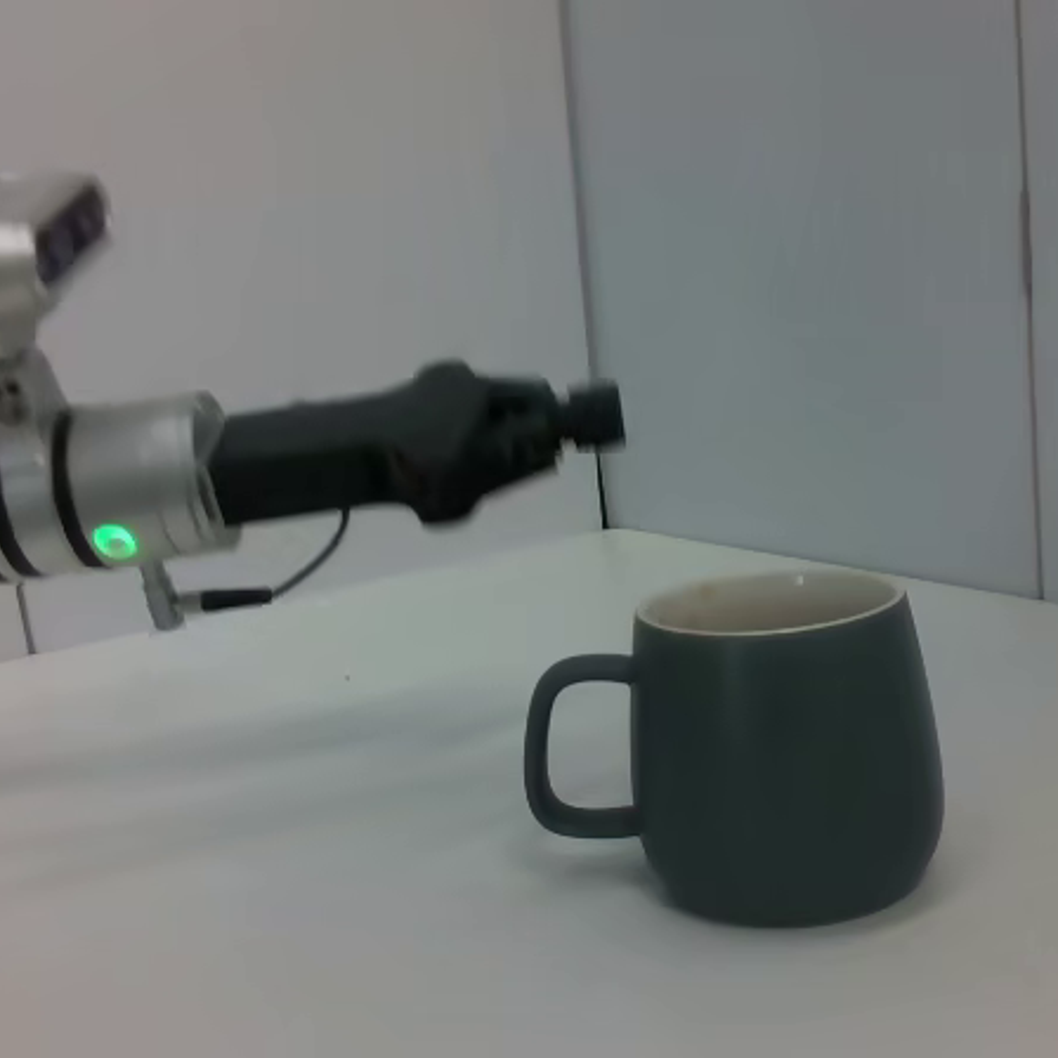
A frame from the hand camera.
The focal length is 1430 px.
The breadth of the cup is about 13.0 centimetres.
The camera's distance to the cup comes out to 40.4 centimetres.
